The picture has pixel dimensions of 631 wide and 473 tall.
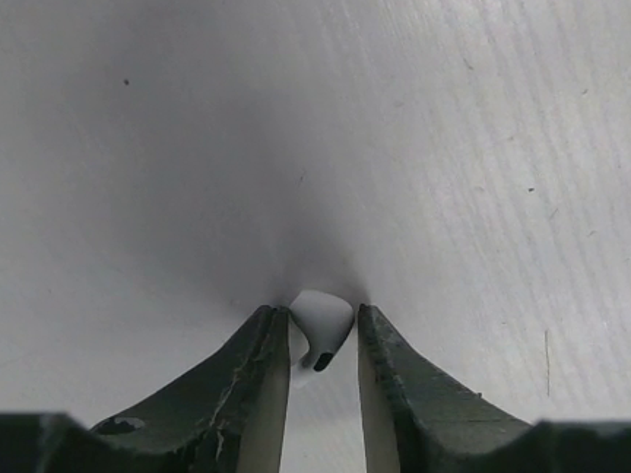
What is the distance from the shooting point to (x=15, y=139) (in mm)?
128

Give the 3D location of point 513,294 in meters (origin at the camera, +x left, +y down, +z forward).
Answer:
(-0.050, 0.015, 0.145)

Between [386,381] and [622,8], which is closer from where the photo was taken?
[386,381]

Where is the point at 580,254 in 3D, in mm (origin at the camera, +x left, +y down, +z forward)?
(-65, 4, 139)

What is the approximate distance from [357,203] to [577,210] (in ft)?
0.170

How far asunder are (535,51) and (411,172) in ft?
0.117

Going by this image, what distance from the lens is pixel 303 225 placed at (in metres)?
0.137

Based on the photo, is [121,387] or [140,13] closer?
[140,13]

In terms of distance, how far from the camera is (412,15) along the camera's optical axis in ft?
0.375

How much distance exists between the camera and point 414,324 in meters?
0.150

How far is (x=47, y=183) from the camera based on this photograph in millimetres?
133

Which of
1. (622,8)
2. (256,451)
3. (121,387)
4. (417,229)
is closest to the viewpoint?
(256,451)

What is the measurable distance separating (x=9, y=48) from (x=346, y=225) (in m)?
0.082

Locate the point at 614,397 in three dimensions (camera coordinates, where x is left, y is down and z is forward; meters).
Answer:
(-0.085, 0.046, 0.161)

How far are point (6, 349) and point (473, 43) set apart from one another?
143 millimetres

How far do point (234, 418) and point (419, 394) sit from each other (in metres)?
0.028

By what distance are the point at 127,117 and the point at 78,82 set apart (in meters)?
0.012

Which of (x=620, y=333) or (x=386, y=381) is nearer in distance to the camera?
(x=386, y=381)

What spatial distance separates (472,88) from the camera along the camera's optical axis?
12.1 centimetres

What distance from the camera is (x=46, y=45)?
11.9 centimetres

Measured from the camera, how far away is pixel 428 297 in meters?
0.146

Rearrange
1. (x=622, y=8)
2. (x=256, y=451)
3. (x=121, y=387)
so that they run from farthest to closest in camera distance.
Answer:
1. (x=121, y=387)
2. (x=622, y=8)
3. (x=256, y=451)

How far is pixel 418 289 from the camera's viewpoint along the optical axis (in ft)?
0.475
